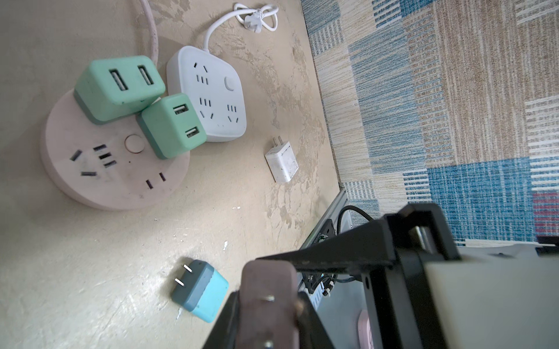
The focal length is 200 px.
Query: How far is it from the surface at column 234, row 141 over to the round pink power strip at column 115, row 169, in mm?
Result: That's roughly 165 mm.
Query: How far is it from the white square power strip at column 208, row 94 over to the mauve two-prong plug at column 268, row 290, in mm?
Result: That's roughly 210 mm.
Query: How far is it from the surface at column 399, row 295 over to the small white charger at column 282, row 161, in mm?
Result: That's roughly 263 mm.
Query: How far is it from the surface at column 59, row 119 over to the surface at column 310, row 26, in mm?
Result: That's roughly 729 mm.
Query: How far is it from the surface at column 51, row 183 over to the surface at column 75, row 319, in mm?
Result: That's roughly 95 mm.
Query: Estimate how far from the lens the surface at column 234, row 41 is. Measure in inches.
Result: It's roughly 13 in from the lens.
